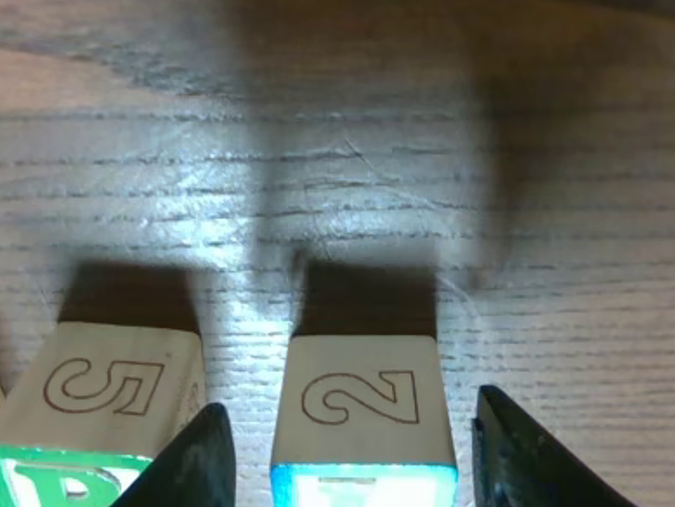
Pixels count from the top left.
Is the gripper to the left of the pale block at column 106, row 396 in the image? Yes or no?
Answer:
no
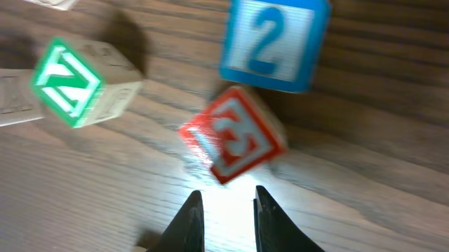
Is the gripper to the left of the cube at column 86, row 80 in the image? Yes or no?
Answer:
no
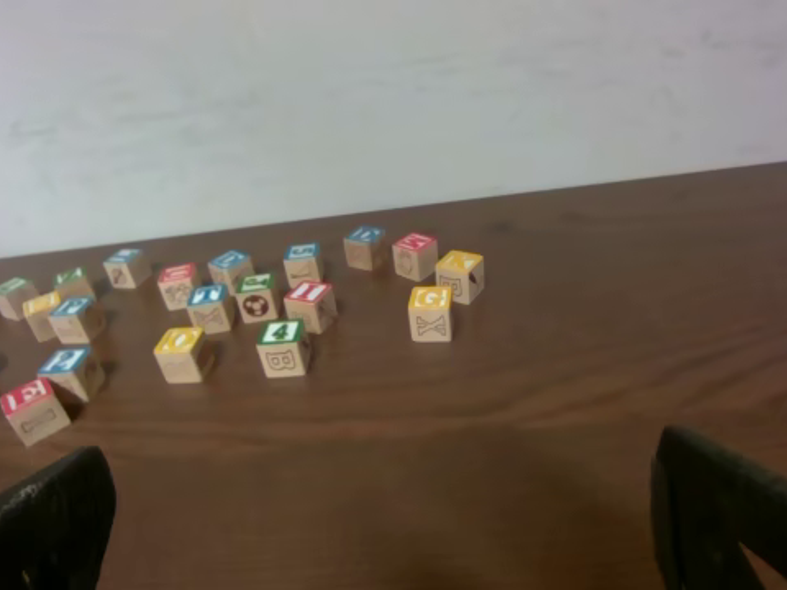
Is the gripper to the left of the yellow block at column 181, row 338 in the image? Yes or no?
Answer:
no
